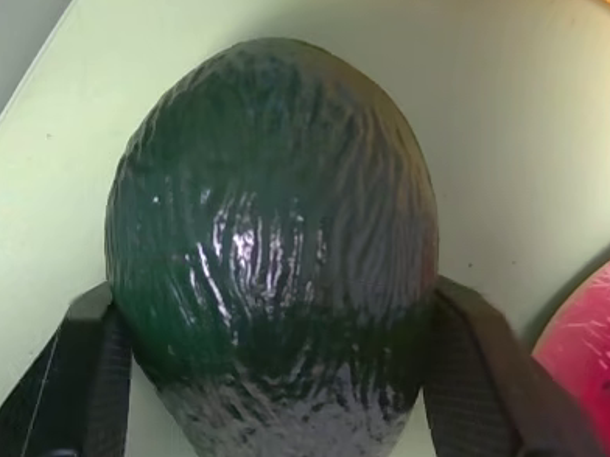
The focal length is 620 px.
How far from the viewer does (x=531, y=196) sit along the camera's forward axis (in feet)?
0.536

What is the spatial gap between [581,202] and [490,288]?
0.109ft

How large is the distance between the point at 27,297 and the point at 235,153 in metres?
0.061

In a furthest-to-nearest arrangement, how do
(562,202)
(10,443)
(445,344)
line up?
1. (562,202)
2. (445,344)
3. (10,443)

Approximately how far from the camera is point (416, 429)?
153 millimetres

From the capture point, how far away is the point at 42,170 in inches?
5.04

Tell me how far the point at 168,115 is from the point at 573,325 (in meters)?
0.110

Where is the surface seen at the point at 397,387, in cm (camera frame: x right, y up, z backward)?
(1.7, -3.0, -11.9)

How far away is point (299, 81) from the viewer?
10.6 centimetres

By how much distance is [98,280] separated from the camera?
131mm

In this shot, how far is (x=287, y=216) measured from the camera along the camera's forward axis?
10.1 cm

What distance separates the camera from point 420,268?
0.378ft

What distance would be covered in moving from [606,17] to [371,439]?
0.399ft

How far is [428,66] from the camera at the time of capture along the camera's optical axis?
0.155m

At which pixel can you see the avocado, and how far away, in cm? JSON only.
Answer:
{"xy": [271, 240], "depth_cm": 10.1}

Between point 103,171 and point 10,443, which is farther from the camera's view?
point 103,171

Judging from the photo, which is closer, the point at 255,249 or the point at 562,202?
the point at 255,249

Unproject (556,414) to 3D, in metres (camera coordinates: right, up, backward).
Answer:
(0.038, -0.028, -0.097)
